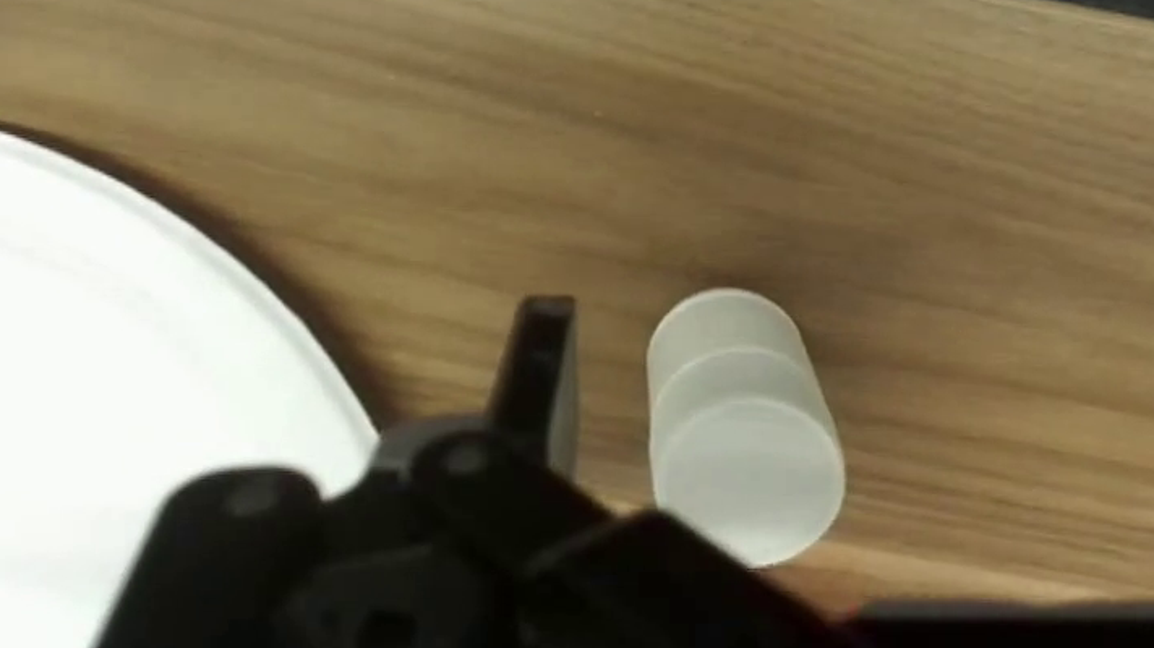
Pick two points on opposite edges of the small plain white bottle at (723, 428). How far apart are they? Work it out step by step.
Actual size ≈ 3.1 cm
Opposite edges: (648, 430), (836, 426)
Apparent size = √((836 − 648)² + (430 − 426)²) = 188 px
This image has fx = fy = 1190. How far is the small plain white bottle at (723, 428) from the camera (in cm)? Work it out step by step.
Depth = focal length × actual size ÷ apparent size = 1190 × 3.1 ÷ 188 = 19.6 cm
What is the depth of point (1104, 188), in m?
0.244
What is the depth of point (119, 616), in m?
0.093
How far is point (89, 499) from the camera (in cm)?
25.3
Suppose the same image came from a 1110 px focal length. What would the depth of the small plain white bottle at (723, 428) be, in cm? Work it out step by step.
Depth = focal length × actual size ÷ apparent size = 1110 × 3.1 ÷ 188 = 18.3 cm
